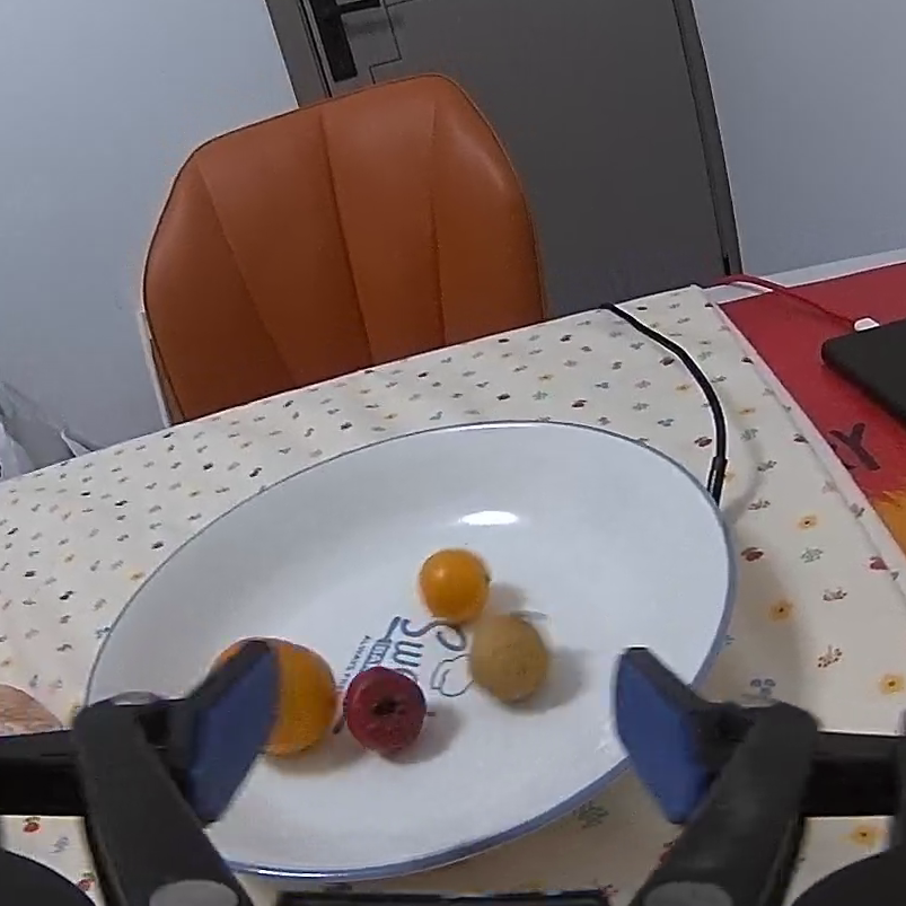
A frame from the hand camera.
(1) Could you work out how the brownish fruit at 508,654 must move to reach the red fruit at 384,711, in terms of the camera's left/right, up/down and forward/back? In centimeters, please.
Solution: left 3.6; down 1.6; back 0.3
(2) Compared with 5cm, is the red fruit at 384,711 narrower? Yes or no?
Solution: Yes
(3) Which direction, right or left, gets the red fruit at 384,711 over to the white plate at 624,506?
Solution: right
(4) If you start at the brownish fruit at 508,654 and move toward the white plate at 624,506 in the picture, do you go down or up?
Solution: up
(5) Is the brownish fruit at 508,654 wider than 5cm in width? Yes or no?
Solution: No
